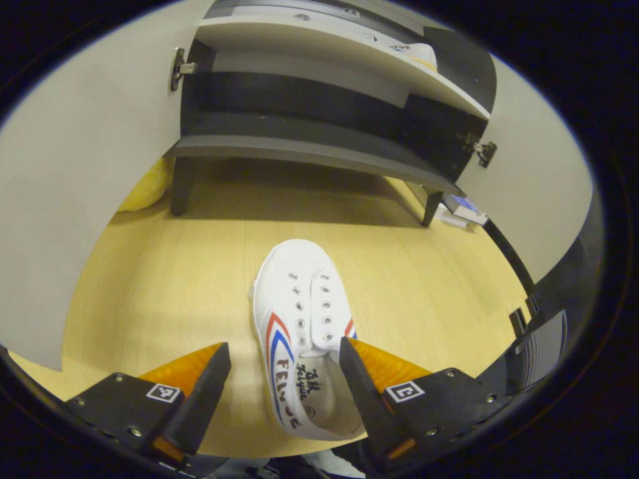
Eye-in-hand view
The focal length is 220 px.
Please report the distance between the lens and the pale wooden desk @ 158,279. 18.5 cm
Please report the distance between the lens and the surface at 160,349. 13.3 cm
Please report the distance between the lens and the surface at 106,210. 8.3 cm
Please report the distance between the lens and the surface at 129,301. 15.2 cm
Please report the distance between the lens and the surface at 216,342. 16.2 cm
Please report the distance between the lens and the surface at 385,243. 34.4 cm
